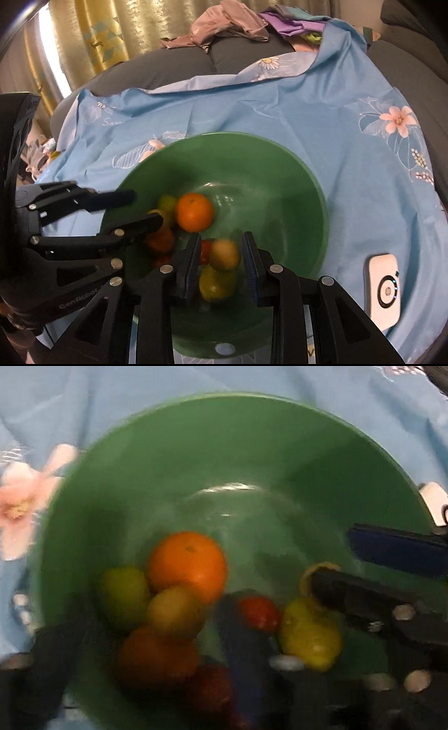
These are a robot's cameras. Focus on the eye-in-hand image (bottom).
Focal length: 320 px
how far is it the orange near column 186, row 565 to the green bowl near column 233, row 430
approximately 9.5cm
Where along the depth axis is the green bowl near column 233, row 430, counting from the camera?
approximately 19.9cm
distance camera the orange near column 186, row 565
approximately 16.8cm
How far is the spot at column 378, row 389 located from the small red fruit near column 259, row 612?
approximately 35.7cm
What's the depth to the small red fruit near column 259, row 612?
approximately 17.6cm
